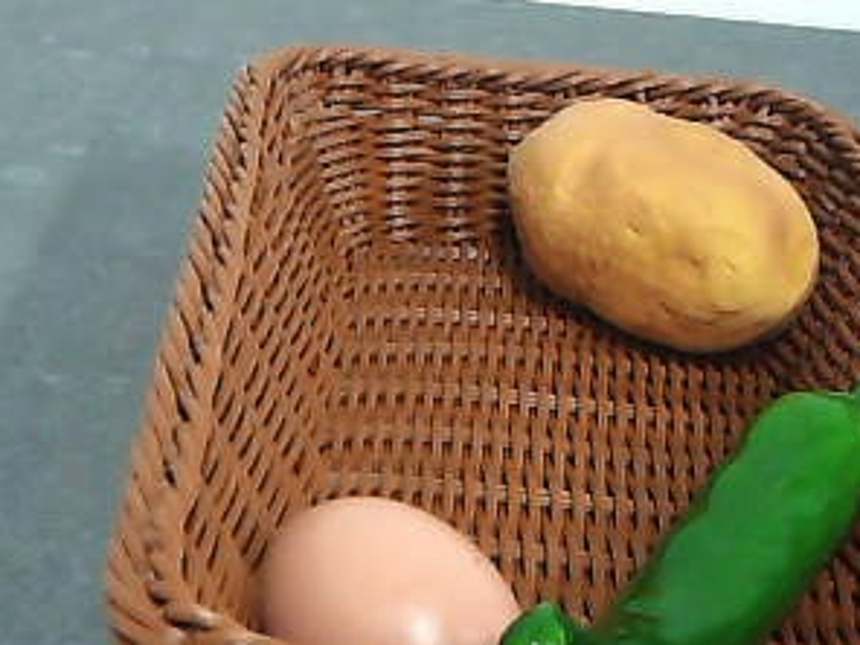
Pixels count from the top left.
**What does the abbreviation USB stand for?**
Universal Serial Bus

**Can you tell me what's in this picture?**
A brown wicker basket on a grey surface holds what look like a potato, an egg and a green pepper.

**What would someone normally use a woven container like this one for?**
Holding and carrying things

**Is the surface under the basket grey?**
Yes, the surface under it is grey.

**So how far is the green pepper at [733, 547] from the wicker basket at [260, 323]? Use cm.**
12

